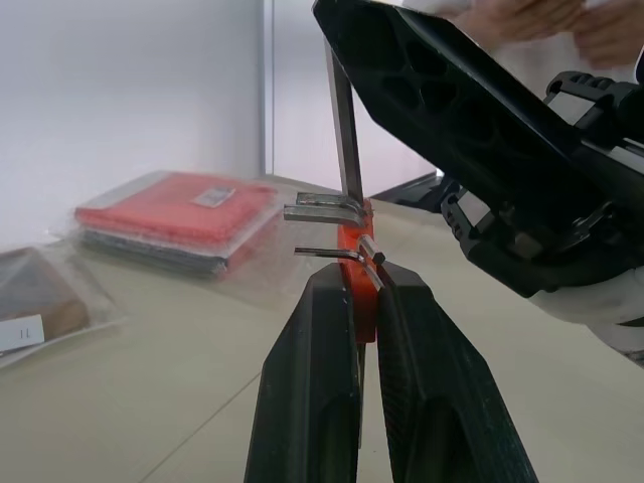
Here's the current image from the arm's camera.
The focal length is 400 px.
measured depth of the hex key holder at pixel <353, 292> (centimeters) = 8.3
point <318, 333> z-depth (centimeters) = 6.6
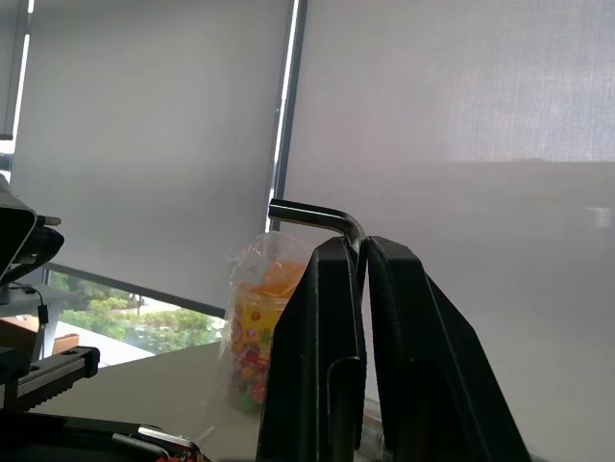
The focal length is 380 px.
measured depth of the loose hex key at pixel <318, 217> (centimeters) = 10.1
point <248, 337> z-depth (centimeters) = 51.5
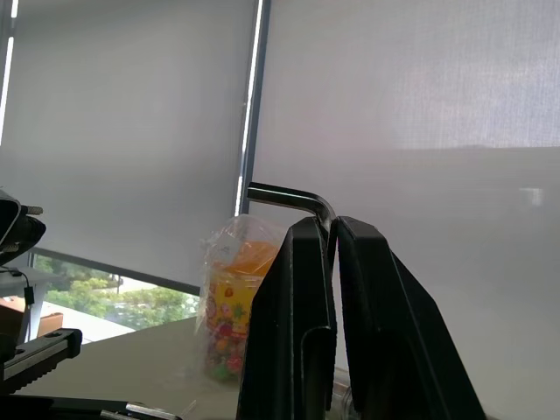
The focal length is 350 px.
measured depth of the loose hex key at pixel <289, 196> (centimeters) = 10.2
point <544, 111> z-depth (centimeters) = 52.2
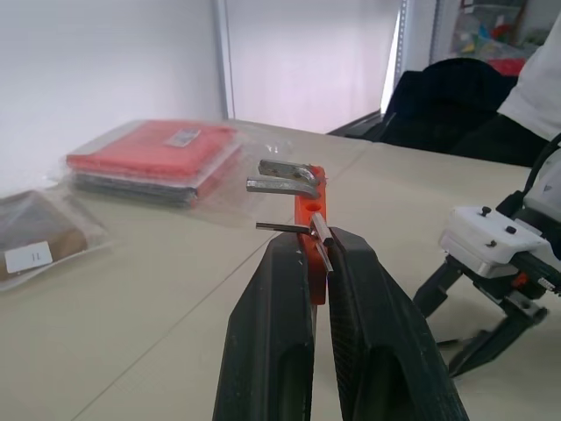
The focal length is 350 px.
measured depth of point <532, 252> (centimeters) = 20.3
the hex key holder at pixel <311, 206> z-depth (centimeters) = 9.8
